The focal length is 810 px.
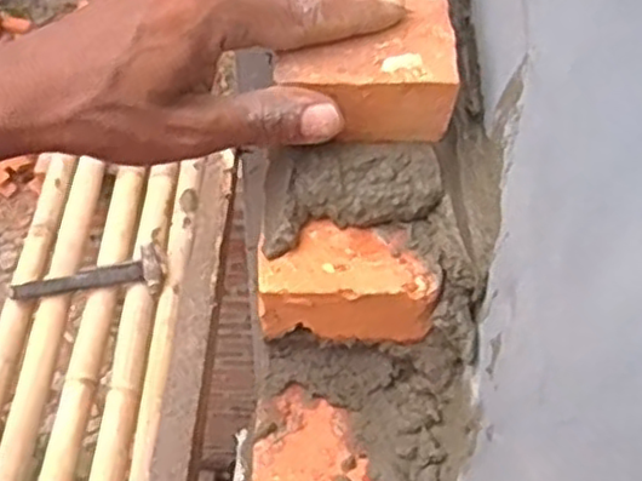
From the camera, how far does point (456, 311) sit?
34.9cm

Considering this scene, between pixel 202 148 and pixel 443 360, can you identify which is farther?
pixel 443 360

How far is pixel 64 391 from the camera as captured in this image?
1526 mm

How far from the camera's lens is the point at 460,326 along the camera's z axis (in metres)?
0.348

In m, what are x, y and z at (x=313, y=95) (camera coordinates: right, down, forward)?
(-0.003, -0.061, 0.336)

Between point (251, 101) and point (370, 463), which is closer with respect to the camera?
point (251, 101)

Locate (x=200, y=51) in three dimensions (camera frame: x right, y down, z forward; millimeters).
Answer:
(-47, -74, 317)

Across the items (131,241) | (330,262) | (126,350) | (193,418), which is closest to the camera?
(330,262)

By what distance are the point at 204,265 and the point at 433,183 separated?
0.926 ft

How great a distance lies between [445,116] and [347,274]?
8.1 centimetres

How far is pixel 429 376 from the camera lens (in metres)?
0.372

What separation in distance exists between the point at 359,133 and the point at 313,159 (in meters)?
0.023

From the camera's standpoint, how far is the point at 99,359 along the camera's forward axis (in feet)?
5.112

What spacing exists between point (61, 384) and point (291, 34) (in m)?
1.354

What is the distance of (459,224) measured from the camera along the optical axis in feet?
1.169

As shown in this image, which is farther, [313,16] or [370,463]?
[370,463]

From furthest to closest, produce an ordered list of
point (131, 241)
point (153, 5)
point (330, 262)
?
point (131, 241) → point (330, 262) → point (153, 5)

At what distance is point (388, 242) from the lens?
1.183 feet

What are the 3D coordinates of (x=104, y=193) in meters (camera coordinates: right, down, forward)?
(-0.497, -0.109, 1.853)

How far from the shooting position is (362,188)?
355 mm

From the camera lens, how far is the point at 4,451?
4.816 feet

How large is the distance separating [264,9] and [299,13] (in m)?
0.016

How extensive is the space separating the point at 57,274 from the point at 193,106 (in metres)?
1.441
